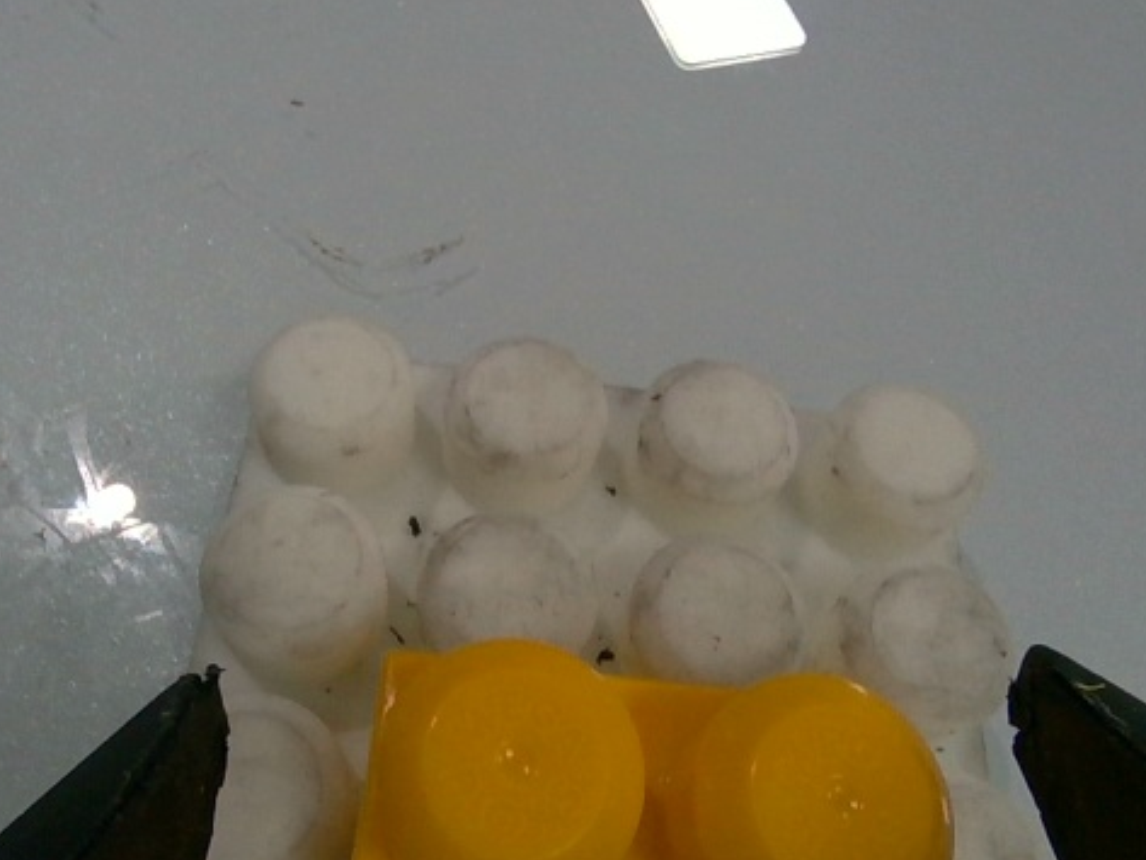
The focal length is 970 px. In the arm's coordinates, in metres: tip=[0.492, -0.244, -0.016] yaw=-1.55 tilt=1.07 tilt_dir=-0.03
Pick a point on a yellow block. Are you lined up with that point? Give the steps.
Yellow block: at (640, 807)
Going straight down, the gripper lands at: (588, 659)
Offset right in the picture: about 0.005 m
Offset up in the picture: about -0.014 m
Picture right, in the arm's axes = (cos(yaw), sin(yaw)) = (cos(-1.55), sin(-1.55)) = (0.021, -1.000)
Picture up, in the arm's axes = (-sin(yaw), cos(yaw)) = (1.000, 0.021)
Move = offset right * picture right + offset up * picture up = 0.005 * (0.021, -1.000) + (-0.014) * (1.000, 0.021) = (-0.014, -0.005) m
New position = tip + move = (0.492, -0.244) + (-0.014, -0.005) = (0.478, -0.249) m
Length of the move = sqrt((-0.014)^2 + (-0.005)^2) = 0.015 m
Lined up (within 0.02 m)? 0.015 < 0.02, so yes
